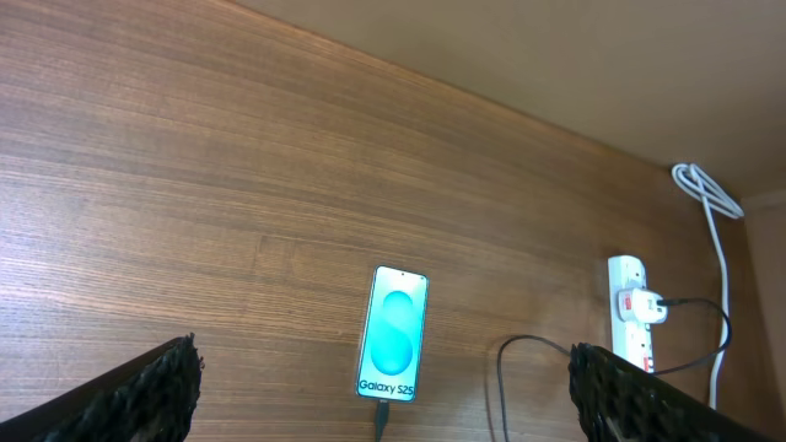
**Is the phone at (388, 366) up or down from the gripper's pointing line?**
down

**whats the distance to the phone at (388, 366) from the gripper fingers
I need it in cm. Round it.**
38

